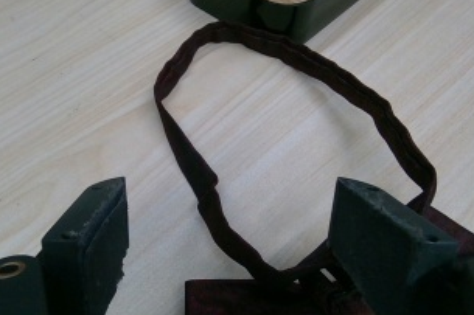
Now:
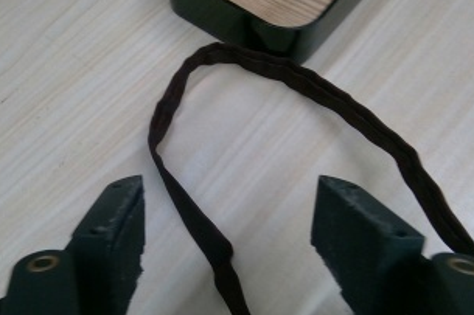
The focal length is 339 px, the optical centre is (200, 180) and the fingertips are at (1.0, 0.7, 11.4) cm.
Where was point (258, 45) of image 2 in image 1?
[260, 26]
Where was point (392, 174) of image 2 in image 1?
[372, 135]
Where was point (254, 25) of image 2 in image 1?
[258, 9]
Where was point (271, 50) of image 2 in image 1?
[270, 28]
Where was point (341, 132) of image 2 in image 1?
[327, 101]
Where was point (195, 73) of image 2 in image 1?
[203, 48]
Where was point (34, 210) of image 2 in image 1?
[46, 143]
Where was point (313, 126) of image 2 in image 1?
[302, 95]
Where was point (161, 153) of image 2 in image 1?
[165, 105]
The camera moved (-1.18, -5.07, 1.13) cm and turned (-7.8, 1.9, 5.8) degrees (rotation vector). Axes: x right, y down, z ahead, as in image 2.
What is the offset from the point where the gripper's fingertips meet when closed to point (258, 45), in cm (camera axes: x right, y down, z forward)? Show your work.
Match in image 1: (260, 26)
Lens distortion: small
Corrected for the turn = (260, 26) rotated by (7.8, -1.9, -5.8) degrees = (233, -38)
Parallax in y = -38 - 45 = -83 px
Pixels from centre = -38 - 180 = -218 px
Depth = (focal length · move down - pixels from centre · move ahead) / parallax = (339 · (-5.07) - (-218) · 1.13) / (-83) = (-1718.73 - (-246.34)) / (-83) = -1472.39 / (-83) = 17.7 cm
Right of the camera = (x - centre x) · depth / focal length = (258 - 200) · 17.7 / 339 = 3.0 cm
Down from the camera = (y - centre y) · depth / focal length = (45 - 180) · 17.7 / 339 = -7.0 cm
From the fingertips = (right, down, depth) - fingertips = (3.0, -7.0, 17.7) - (1.0, 0.7, 11.4) = (2.0, -7.7, 6.3) cm
Between the fingers? no
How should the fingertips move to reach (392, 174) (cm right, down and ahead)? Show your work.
Match in image 1: (372, 135)
Lens distortion: small
Corrected for the turn = (372, 135) rotated by (7.8, -1.9, -5.8) degrees = (355, 71)
Parallax in y = 71 - 174 = -103 px
Pixels from centre = 71 - 180 = -109 px
Depth = (focal length · move down - pixels from centre · move ahead) / parallax = (339 · (-5.07) - (-109) · 1.13) / (-103) = (-1718.73 - (-123.17)) / (-103) = -1595.56 / (-103) = 15.5 cm
Right of the camera = (x - centre x) · depth / focal length = (392 - 200) · 15.5 / 339 = 8.8 cm
Down from the camera = (y - centre y) · depth / focal length = (174 - 180) · 15.5 / 339 = -0.3 cm
From the fingertips = (right, down, depth) - fingertips = (8.8, -0.3, 15.5) - (1.0, 0.7, 11.4) = (7.8, -1.0, 4.1) cm
Between the fingers? no
